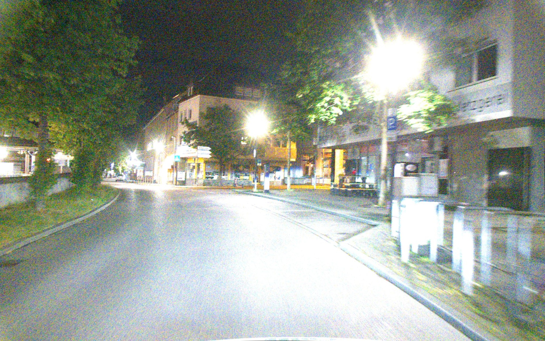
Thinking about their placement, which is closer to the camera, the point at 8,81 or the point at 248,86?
the point at 8,81

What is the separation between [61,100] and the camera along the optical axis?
528 inches

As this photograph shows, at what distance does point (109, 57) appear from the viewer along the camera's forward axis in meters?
14.9

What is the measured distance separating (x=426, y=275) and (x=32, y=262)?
20.5 feet

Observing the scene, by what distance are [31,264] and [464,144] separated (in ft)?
56.9

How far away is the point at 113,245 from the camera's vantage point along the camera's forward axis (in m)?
9.16

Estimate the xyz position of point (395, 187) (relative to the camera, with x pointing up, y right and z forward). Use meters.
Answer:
(-0.40, 2.57, 9.91)

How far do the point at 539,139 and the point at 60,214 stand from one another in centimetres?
1603

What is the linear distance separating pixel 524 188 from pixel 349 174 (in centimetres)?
1524

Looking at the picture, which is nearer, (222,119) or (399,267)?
(399,267)

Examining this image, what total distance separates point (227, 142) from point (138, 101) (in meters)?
18.0

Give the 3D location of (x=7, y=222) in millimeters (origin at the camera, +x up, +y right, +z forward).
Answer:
(-1306, -6682, 11369)

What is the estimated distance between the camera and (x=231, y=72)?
56.1m

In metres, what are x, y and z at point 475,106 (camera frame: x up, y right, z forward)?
(2.23, 7.58, 17.47)

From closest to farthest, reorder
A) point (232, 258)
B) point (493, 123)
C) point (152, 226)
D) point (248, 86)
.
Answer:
point (232, 258)
point (152, 226)
point (493, 123)
point (248, 86)

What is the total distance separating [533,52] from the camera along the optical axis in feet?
51.9

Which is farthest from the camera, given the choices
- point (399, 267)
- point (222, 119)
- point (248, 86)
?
point (248, 86)

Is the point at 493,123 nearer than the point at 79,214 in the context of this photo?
No

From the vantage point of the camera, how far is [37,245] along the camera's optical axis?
28.8 ft

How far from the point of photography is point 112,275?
670 cm

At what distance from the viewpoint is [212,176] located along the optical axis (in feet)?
173

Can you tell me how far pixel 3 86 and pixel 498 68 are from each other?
16.0 m

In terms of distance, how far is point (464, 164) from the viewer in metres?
19.5
